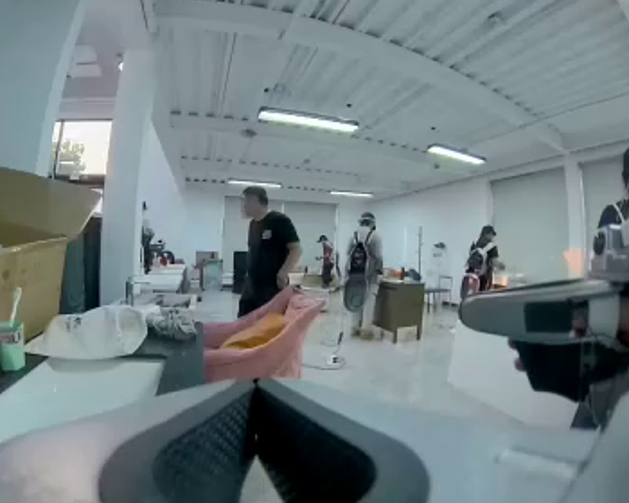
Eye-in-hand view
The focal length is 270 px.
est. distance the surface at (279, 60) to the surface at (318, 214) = 3.16 meters.
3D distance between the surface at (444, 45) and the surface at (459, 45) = 0.13 meters.
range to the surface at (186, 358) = 0.57 meters.
